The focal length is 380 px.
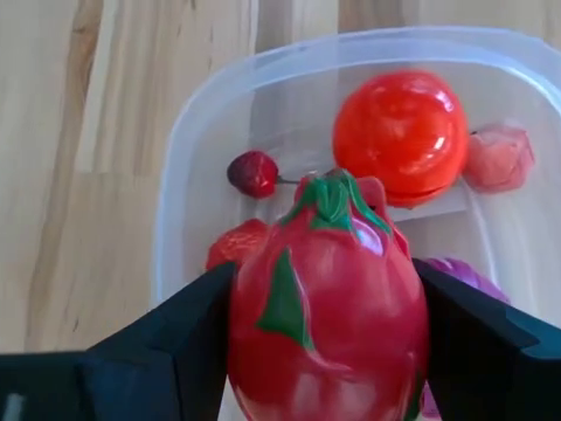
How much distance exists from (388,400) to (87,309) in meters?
0.146

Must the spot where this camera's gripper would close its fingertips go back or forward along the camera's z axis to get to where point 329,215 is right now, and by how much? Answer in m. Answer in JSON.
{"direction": "back", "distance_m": 0.028}

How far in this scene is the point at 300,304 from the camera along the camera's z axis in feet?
0.241

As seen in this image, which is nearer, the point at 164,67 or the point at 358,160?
the point at 358,160

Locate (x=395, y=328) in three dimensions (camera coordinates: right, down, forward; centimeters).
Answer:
(2.3, 2.3, 7.3)

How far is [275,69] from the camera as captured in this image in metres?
0.192

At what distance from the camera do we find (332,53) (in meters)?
0.193

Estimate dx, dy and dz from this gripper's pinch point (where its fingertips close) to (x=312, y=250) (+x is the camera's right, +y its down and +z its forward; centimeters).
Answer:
(-0.6, -1.1, -3.2)

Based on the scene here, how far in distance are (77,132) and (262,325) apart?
6.44 inches

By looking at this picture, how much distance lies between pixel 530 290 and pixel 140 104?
0.202 m

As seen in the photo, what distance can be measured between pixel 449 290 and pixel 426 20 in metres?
0.165

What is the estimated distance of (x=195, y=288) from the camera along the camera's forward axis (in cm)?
8.6

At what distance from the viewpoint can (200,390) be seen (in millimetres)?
74

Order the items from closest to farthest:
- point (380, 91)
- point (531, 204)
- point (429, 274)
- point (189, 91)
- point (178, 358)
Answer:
point (178, 358), point (429, 274), point (380, 91), point (531, 204), point (189, 91)

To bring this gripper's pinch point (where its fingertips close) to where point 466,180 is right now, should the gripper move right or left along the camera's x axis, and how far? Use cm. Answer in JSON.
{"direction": "right", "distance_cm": 6.8}

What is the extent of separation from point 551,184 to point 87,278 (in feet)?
0.714

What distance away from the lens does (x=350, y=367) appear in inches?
2.84

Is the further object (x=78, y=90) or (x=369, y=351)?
(x=78, y=90)

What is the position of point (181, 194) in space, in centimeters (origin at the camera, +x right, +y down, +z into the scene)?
(-4.6, -0.7, 18.1)

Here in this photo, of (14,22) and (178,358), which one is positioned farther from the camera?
(14,22)

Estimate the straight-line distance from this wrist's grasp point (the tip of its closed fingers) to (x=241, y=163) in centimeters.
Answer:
7.7

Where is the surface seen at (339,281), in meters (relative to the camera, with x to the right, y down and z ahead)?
(0.012, 0.014, 0.074)

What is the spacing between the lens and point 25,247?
0.591 feet

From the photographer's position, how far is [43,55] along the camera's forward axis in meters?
0.203

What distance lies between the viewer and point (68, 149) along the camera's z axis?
190mm

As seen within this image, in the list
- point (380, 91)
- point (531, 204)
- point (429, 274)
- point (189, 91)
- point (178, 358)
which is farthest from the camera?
point (189, 91)

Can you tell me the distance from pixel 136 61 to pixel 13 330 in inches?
5.57
